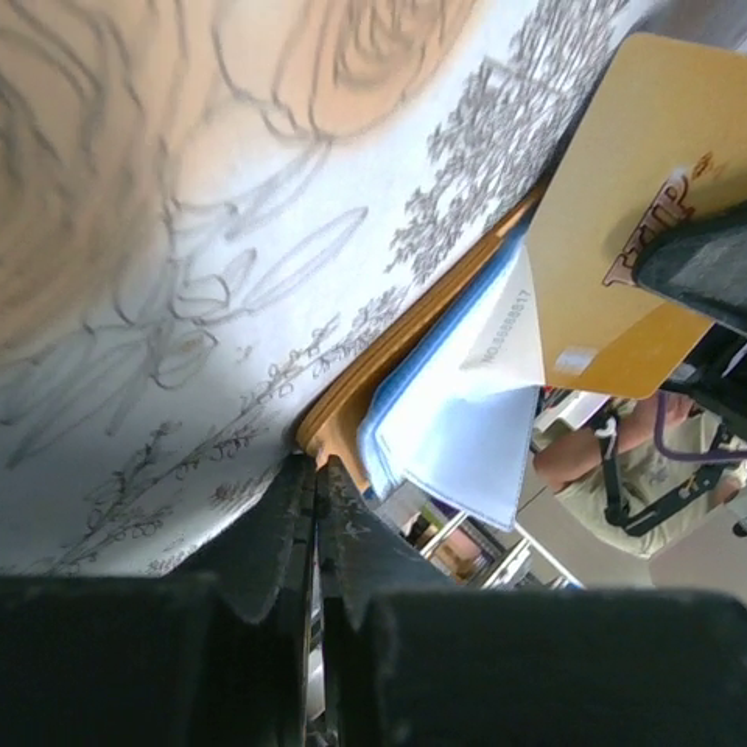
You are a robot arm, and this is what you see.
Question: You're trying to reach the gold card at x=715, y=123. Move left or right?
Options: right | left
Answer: right

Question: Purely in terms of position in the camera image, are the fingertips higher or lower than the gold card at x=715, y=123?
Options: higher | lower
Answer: lower

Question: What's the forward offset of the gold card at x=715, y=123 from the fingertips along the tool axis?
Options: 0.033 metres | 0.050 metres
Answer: 0.033 metres

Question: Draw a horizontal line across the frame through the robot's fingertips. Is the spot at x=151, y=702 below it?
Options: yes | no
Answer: yes

